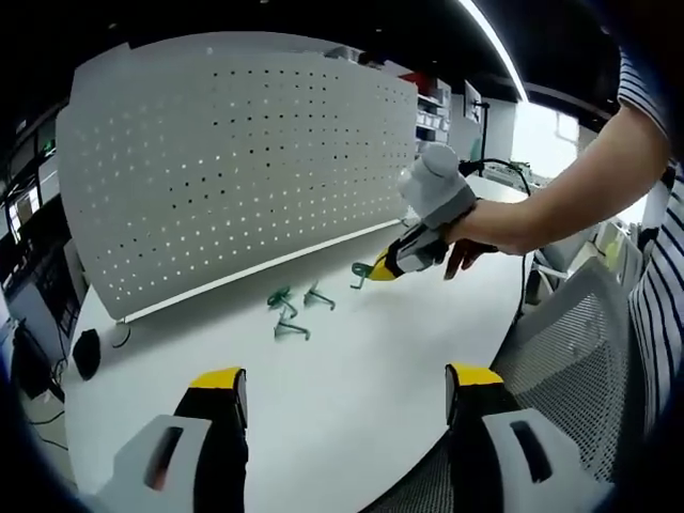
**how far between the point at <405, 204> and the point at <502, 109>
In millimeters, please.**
About 5453mm.

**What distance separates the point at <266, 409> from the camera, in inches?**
About 7.3in.

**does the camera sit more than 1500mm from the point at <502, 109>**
Yes.

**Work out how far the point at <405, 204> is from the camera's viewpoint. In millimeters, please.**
About 577mm.

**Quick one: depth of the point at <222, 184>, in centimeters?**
About 28.4cm.

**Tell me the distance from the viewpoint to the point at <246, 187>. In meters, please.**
About 0.310m.

